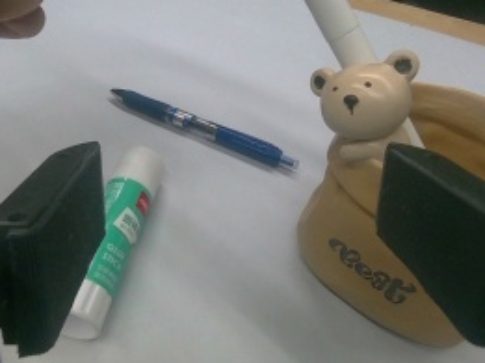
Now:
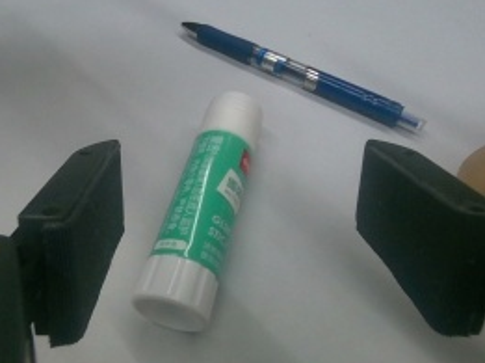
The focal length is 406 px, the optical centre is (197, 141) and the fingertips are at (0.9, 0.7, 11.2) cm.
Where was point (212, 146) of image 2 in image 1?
[114, 190]
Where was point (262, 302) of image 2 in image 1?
[150, 313]
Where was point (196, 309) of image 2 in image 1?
[91, 321]
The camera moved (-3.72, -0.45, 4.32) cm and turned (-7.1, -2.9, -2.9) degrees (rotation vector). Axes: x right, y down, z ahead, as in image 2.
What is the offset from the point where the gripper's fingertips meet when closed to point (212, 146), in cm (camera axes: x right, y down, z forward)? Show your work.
Match in image 1: (114, 190)
Lens distortion: small
Without the rotation = (114, 190) rotated by (7.1, 2.9, 2.9) degrees = (135, 136)
Shift in x = 135 − 212 = -77 px
Pixels from centre = 135 − 197 = -62 px
Depth = (focal length × move right − pixels from centre × move ahead) ÷ shift = (406 × (-3.72) − (-62) × 4.32) ÷ (-77) = (-1510.32 − (-267.84)) ÷ (-77) = -1242.48 ÷ (-77) = 16.1 cm
Right of the camera = (x − centre x) × depth ÷ focal length = (212 − 197) × 16.1 ÷ 406 = 0.6 cm
Down from the camera = (y − centre y) × depth ÷ focal length = (146 − 141) × 16.1 ÷ 406 = 0.2 cm
Offset = (right, down, depth) − fingertips = (0.6, 0.2, 16.1) − (0.9, 0.7, 11.2) = (-0.3, -0.5, 4.9) cm
If I closed now, would that point be between the fingertips? no
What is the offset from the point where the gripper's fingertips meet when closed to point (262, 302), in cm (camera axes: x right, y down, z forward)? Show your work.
Match in image 1: (150, 313)
Lens distortion: small
Without the rotation = (150, 313) rotated by (7.1, 2.9, 2.9) degrees = (165, 254)
Shift in x = 165 − 262 = -97 px
Pixels from centre = 165 − 197 = -32 px
Depth = (focal length × move right − pixels from centre × move ahead) ÷ shift = (406 × (-3.72) − (-32) × 4.32) ÷ (-97) = (-1510.32 − (-138.24)) ÷ (-97) = -1372.08 ÷ (-97) = 14.1 cm
Right of the camera = (x − centre x) × depth ÷ focal length = (262 − 197) × 14.1 ÷ 406 = 2.3 cm
Down from the camera = (y − centre y) × depth ÷ focal length = (302 − 141) × 14.1 ÷ 406 = 5.6 cm
Offset = (right, down, depth) − fingertips = (2.3, 5.6, 14.1) − (0.9, 0.7, 11.2) = (1.4, 4.9, 2.9) cm
If I closed now, would that point be between the fingertips? no
